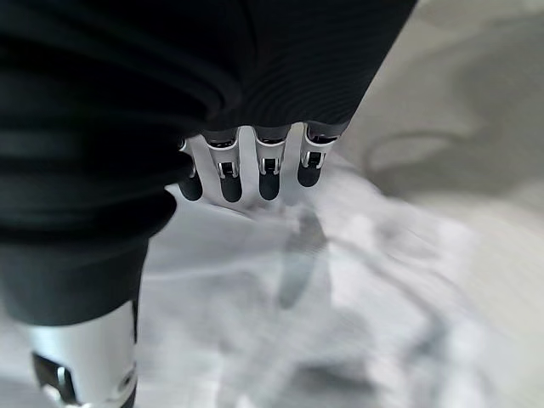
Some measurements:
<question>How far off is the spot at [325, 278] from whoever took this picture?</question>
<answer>16.9 centimeters</answer>
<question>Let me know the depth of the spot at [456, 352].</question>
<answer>14.3 centimeters</answer>
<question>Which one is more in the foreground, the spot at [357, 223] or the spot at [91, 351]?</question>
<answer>the spot at [91, 351]</answer>
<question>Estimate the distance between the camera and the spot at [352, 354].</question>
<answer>16.1 centimeters</answer>
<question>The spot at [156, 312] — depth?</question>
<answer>17.8 centimeters</answer>
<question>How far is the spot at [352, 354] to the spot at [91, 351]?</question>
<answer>14.6 centimeters</answer>
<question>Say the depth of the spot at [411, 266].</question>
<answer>15.9 centimeters</answer>
